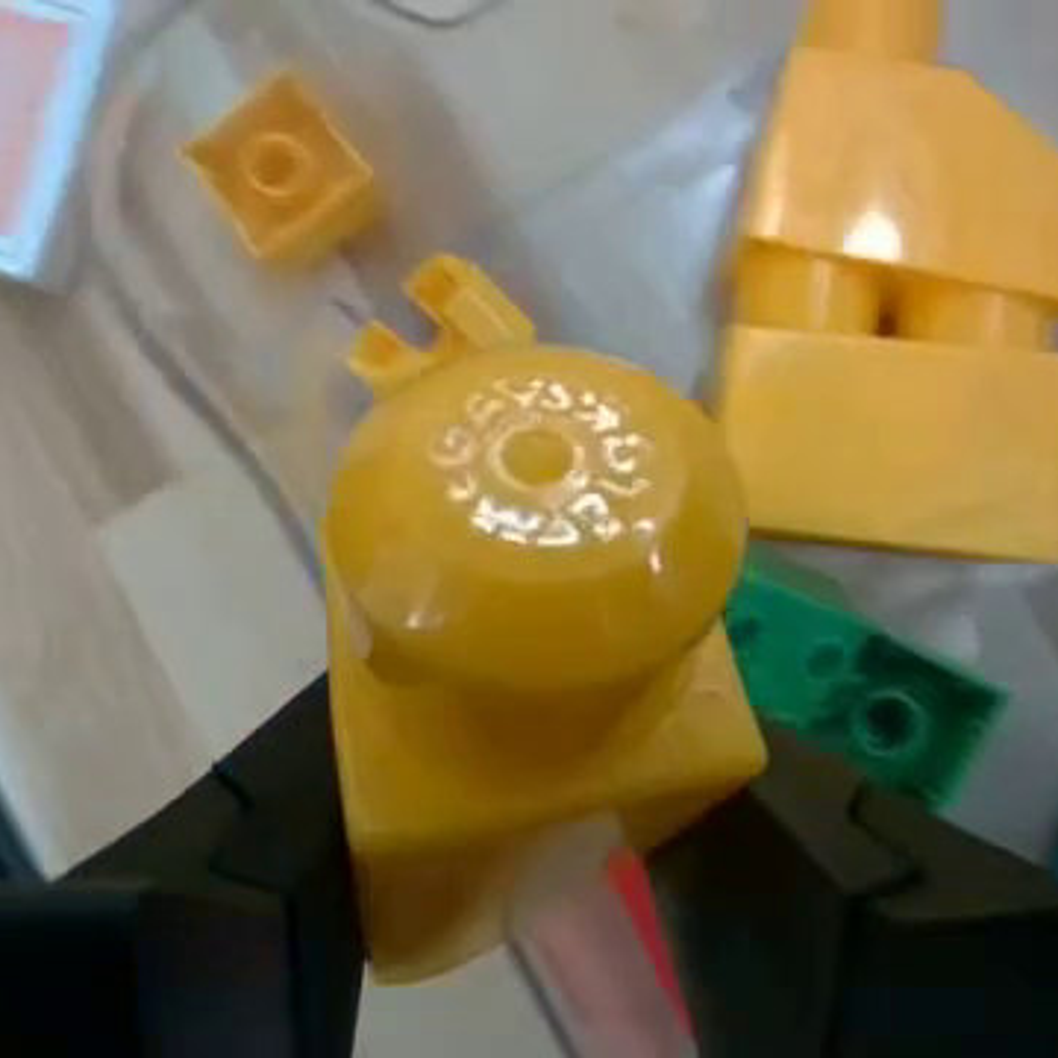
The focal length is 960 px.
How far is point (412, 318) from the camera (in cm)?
22.5
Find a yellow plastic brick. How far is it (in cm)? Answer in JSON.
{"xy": [286, 174], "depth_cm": 20.9}
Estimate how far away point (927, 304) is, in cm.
17.7
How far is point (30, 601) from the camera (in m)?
0.239
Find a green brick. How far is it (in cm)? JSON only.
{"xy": [874, 700], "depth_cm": 18.5}
